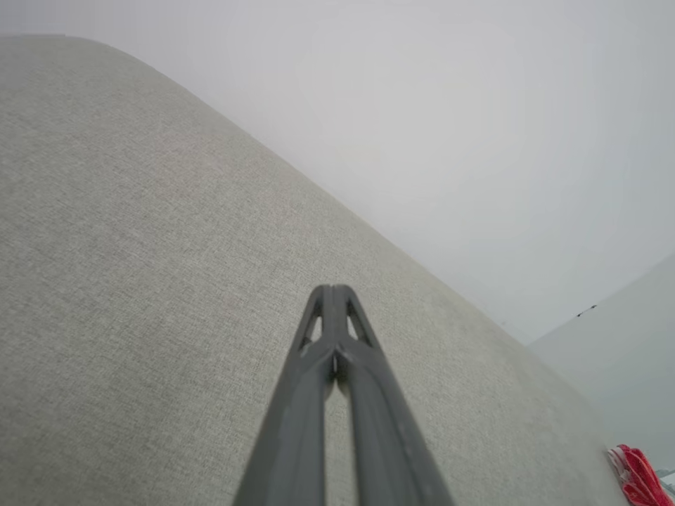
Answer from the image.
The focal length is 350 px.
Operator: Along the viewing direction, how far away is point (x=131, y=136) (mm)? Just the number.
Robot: 299
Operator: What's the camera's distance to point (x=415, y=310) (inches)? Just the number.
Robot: 15.0
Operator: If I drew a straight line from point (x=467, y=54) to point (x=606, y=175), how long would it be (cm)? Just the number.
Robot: 35.1
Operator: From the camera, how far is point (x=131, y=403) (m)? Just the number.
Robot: 0.170
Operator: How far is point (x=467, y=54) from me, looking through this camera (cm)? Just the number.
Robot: 53.8
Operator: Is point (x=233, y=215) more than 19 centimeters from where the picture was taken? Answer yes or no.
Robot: Yes
